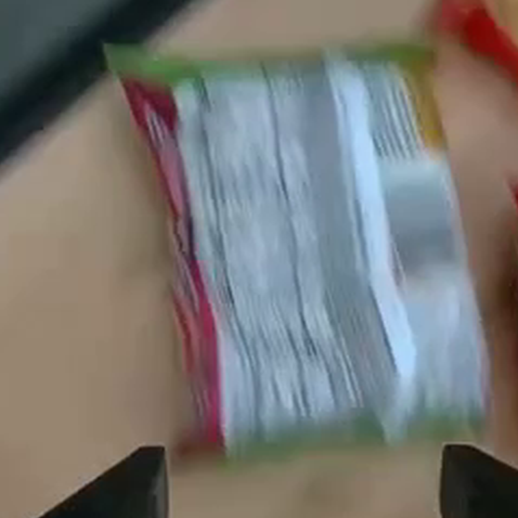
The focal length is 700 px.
<question>How far should the jaws open to grab the green packet?</question>
<answer>9.1 cm.</answer>
<question>Let me know the depth of the green packet.</question>
<answer>21.0 cm.</answer>
